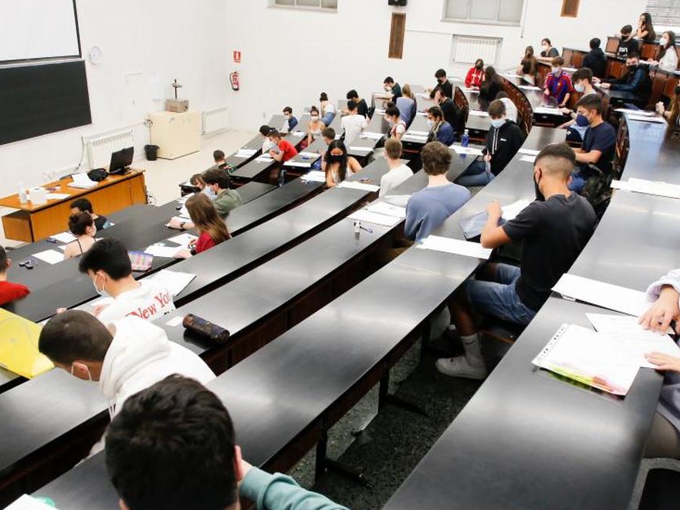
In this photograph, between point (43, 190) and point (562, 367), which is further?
point (43, 190)

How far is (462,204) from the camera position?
14.2ft

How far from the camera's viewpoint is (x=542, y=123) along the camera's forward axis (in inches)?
305

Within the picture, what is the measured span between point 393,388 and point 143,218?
4622 mm

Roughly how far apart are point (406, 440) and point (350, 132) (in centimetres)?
692

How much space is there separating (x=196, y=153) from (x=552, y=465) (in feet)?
41.9

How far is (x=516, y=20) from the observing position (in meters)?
12.3

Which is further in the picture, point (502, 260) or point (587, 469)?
point (502, 260)

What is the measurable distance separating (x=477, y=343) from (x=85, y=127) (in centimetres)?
967

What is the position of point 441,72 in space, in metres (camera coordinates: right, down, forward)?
(1.79, -3.22, 9.61)

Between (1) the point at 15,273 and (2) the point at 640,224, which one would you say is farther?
(1) the point at 15,273

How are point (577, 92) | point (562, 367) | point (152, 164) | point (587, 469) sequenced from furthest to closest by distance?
1. point (152, 164)
2. point (577, 92)
3. point (562, 367)
4. point (587, 469)

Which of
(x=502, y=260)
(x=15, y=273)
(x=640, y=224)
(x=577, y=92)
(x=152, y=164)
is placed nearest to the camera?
(x=640, y=224)

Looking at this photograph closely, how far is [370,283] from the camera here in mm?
3018

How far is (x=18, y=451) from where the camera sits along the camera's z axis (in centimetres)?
199

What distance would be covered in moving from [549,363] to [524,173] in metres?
3.29

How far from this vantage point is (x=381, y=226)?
13.9 ft

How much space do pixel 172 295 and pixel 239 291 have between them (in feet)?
1.52

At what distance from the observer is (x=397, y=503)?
1.36 meters

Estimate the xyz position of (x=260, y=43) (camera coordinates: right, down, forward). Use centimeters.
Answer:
(-209, -559, 1471)

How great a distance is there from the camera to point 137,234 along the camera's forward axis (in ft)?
19.7

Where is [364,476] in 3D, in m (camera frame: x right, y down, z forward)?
(0.12, 1.10, 2.72)

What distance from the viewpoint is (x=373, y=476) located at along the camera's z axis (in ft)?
8.95
